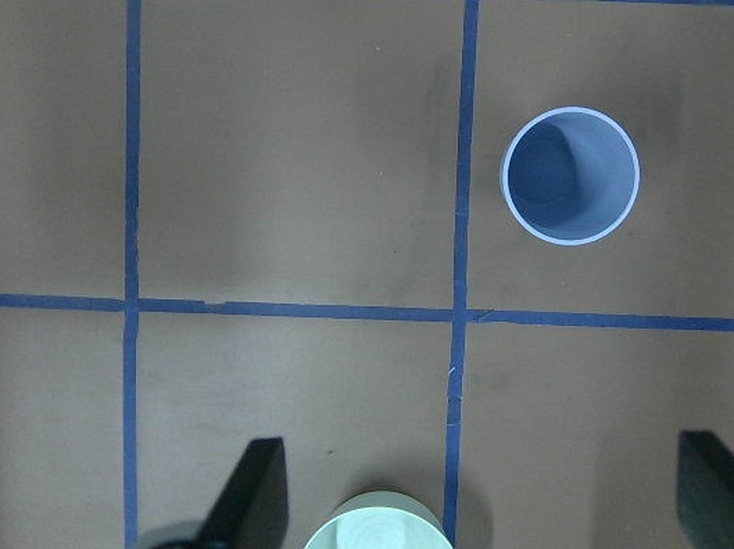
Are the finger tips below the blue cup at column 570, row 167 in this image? yes
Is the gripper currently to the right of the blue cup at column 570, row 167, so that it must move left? no
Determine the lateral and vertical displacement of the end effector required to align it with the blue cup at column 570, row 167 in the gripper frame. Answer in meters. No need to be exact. right: 0.09 m, up: 0.07 m
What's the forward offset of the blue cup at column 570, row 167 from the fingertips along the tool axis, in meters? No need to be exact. about 0.31 m
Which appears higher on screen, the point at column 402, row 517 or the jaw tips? the jaw tips
